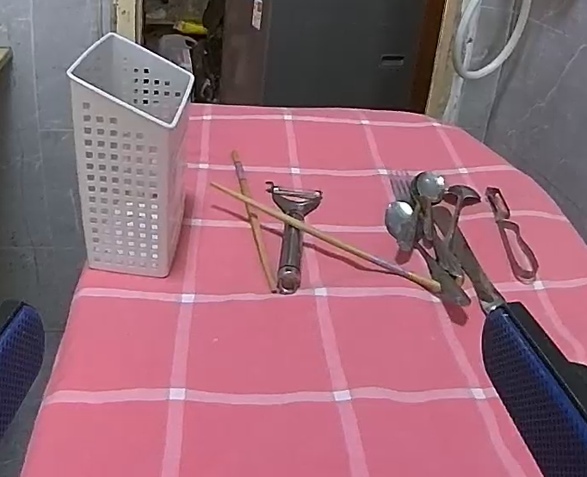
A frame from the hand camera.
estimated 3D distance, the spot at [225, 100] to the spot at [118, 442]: 65.2 in
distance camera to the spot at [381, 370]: 14.1 in
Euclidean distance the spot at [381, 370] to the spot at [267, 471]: 4.5 in
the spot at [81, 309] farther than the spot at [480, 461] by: 3.3 in
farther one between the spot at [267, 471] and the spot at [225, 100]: the spot at [225, 100]
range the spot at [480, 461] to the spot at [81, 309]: 11.8 in
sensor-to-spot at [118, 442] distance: 11.3 in
